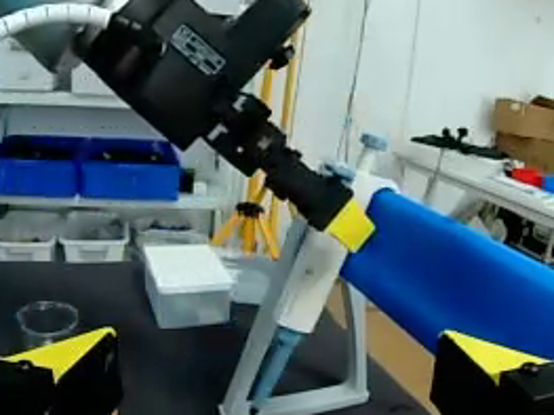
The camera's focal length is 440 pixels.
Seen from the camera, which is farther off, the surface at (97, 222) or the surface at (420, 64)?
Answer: The surface at (420, 64).
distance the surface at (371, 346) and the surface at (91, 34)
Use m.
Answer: Approx. 1.92 m.
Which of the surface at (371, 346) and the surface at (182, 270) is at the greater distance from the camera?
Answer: The surface at (371, 346).
